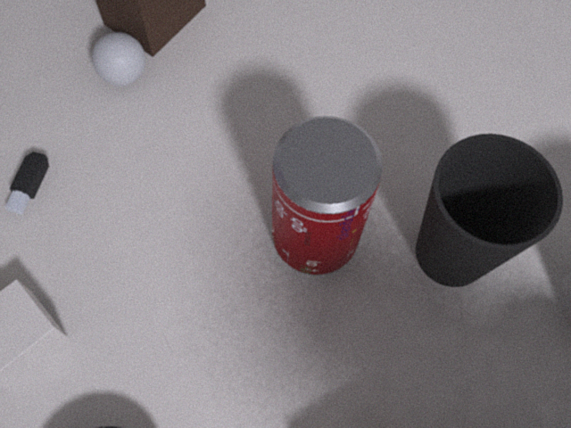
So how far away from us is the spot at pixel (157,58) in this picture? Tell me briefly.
Looks like 55.9 centimetres.

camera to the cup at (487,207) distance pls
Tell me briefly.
46.6 centimetres.

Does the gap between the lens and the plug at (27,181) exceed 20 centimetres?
Yes.

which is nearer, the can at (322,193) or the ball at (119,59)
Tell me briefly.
Closer: the can

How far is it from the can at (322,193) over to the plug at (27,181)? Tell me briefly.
Looks like 25.1 centimetres.

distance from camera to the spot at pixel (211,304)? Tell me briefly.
47.2 centimetres.

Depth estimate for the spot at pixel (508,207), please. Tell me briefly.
Estimated at 44.7 centimetres.

